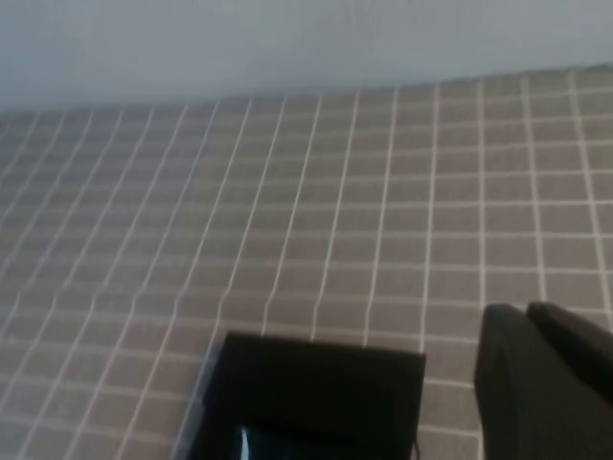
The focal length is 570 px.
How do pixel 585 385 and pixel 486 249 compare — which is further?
pixel 486 249

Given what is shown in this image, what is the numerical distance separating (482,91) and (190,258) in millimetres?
386

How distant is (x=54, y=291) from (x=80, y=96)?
33.9cm

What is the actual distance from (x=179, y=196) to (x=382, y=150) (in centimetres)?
24.4

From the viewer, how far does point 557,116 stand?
2.041 ft

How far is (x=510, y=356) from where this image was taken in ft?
0.310

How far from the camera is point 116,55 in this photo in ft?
2.516

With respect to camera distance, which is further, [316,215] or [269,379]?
[316,215]

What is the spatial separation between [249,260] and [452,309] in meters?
0.210

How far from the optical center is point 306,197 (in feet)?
2.076

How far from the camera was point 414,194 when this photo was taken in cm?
60.0

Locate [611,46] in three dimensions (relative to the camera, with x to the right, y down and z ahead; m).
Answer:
(0.332, -0.201, 0.615)

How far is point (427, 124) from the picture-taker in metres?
0.662

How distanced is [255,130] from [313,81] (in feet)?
0.314

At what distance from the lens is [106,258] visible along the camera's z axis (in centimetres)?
64.6

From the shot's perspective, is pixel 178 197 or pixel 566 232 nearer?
pixel 566 232

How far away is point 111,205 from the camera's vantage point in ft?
2.309

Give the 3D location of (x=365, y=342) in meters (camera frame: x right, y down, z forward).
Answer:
(0.059, 0.093, 0.505)

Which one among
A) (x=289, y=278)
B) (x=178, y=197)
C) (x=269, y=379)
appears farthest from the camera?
(x=178, y=197)

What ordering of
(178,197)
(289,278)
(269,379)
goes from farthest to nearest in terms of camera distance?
(178,197)
(289,278)
(269,379)

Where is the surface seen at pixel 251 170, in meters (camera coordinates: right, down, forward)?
(-0.056, -0.079, 0.685)

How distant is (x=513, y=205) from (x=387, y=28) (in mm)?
246

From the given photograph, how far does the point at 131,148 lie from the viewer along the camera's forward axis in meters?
0.771
